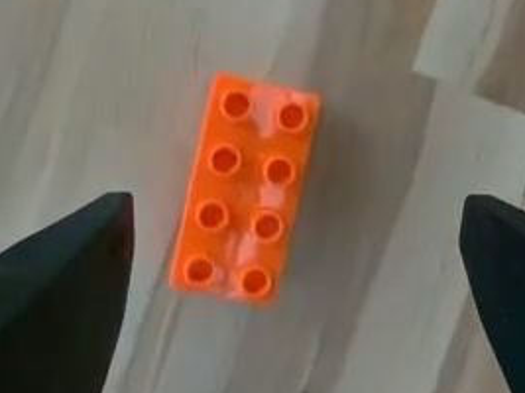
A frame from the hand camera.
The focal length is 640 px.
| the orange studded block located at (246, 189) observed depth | 0.184 m |
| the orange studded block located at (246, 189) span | 0.063 m |
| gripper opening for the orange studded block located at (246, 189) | 0.032 m |
